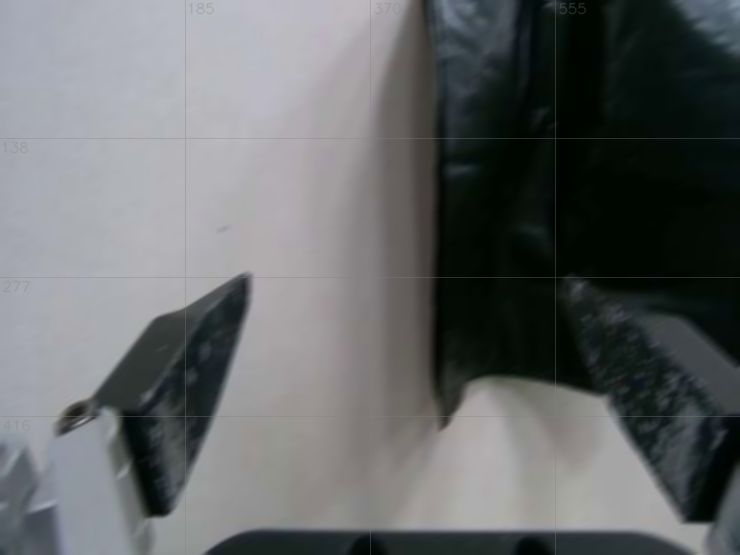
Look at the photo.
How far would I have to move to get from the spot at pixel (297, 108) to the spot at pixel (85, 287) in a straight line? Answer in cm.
24.5 cm
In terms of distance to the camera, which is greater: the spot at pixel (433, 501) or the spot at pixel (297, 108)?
The spot at pixel (433, 501)
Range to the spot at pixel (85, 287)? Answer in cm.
36.5 cm
